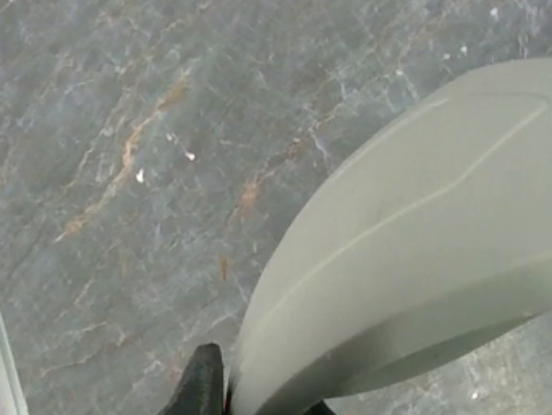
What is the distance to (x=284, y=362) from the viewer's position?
90mm

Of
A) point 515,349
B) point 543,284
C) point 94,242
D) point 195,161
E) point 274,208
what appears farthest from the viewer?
point 94,242

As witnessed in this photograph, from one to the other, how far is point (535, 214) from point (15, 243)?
582mm

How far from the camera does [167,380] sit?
20.43 inches

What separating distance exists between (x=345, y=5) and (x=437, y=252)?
1.358 ft

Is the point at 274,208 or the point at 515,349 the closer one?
the point at 515,349

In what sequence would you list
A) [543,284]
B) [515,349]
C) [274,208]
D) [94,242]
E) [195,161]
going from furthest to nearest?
[94,242], [195,161], [274,208], [515,349], [543,284]

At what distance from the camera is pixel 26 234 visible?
0.591m

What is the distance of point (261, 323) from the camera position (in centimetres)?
9.8

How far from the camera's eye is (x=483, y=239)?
0.076 meters

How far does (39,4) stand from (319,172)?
29.5cm

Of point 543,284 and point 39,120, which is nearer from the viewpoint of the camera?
point 543,284

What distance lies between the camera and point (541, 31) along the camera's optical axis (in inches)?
16.26

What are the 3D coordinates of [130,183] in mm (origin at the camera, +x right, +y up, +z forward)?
(-113, 17, 543)

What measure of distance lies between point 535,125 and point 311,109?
0.400 m

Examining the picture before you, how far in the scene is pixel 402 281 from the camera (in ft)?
0.263

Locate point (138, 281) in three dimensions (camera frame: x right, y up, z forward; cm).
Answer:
(-10.6, -5.7, 53.5)

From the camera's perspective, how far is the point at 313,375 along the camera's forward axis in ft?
0.289

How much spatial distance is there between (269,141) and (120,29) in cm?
16.1

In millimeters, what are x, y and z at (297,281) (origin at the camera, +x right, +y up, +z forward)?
(3, -10, 93)

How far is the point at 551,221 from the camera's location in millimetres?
73

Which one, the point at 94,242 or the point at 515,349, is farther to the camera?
the point at 94,242

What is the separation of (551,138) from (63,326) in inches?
21.34
